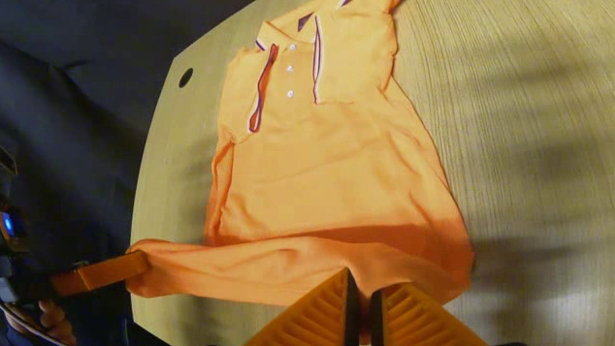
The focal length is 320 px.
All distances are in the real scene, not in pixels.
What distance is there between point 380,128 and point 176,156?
0.403 meters

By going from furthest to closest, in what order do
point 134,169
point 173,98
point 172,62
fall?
point 134,169 > point 172,62 > point 173,98

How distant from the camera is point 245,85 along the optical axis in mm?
430

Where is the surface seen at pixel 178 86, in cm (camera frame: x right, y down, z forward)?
(-31.3, -21.9, 66.5)

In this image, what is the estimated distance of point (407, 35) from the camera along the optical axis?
292 mm

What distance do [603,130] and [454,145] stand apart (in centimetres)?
12.5

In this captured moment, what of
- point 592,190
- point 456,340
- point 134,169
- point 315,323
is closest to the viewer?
point 456,340

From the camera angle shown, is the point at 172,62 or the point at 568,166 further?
the point at 172,62

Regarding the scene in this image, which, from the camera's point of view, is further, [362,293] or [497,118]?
[497,118]

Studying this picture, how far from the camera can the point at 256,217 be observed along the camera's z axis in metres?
0.335

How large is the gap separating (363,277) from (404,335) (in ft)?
0.147

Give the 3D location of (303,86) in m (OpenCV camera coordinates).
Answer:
(-0.007, -0.116, 0.357)

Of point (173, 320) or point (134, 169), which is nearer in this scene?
point (173, 320)

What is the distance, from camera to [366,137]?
0.281 m

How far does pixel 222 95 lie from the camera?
18.23 inches

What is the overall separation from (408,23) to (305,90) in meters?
0.150

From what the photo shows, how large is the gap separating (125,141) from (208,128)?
586 mm

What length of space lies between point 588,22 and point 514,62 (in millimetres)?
97

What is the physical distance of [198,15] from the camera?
2.088 ft

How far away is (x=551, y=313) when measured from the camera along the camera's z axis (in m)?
0.143

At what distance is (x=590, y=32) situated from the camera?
0.159 meters

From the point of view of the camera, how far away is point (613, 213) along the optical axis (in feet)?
0.434

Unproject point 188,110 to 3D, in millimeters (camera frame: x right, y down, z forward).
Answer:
(-236, -132, 566)
